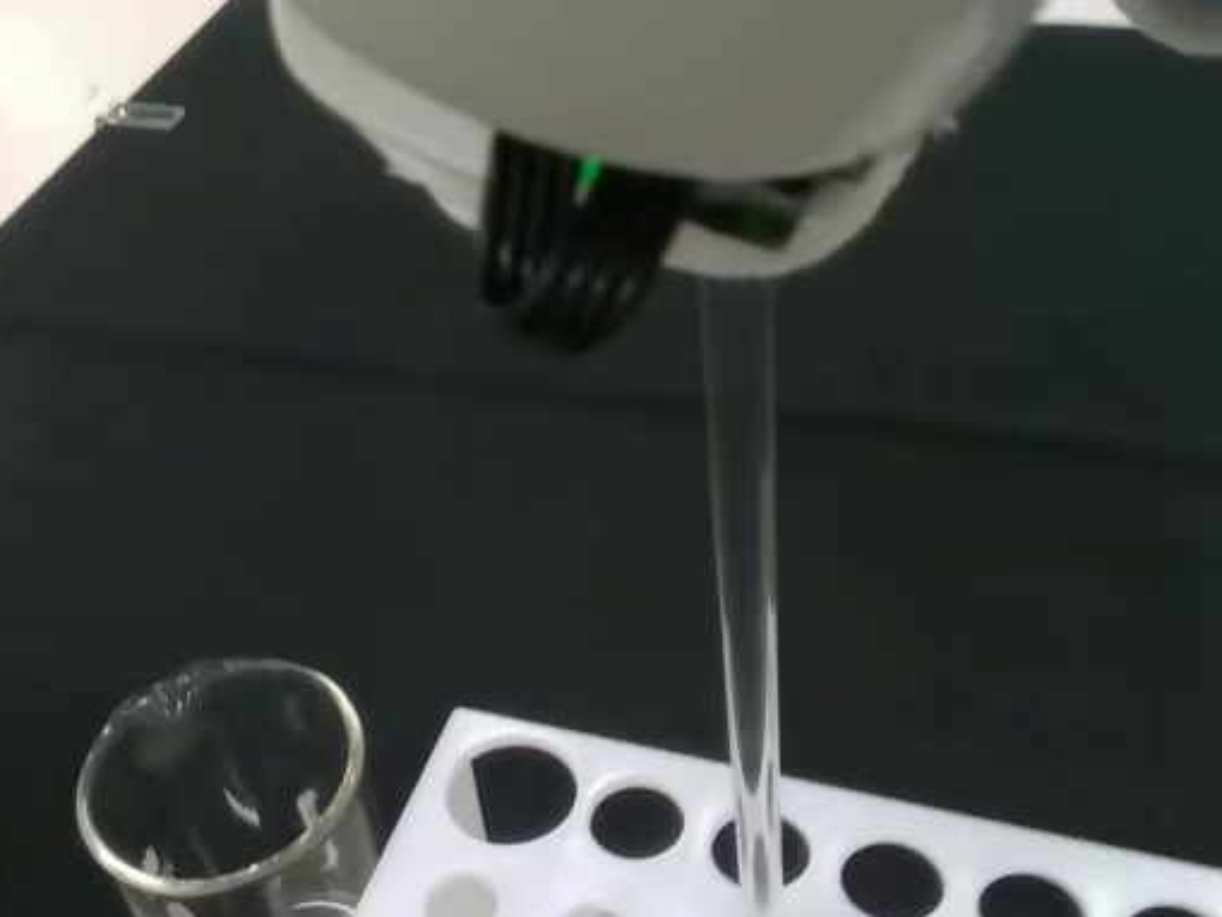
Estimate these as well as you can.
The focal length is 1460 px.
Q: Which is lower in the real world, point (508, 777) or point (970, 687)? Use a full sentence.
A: Of point (508, 777) and point (970, 687), point (970, 687) is lower.
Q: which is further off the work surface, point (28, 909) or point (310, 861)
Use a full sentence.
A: Of point (28, 909) and point (310, 861), point (310, 861) is higher.
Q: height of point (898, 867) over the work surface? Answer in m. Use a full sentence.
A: Measured up from the work surface, point (898, 867) is at 0.073 m.
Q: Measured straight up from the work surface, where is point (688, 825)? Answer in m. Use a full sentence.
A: Point (688, 825) is 0.088 m above the work surface.
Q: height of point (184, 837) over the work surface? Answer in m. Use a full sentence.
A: Point (184, 837) is 0.060 m above the work surface.
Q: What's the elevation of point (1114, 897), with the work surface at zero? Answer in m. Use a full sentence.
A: Point (1114, 897) is 0.089 m above the work surface.
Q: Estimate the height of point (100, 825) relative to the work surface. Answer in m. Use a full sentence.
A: Point (100, 825) is 0.093 m above the work surface.
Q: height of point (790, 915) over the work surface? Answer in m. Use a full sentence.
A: Measured up from the work surface, point (790, 915) is at 0.089 m.
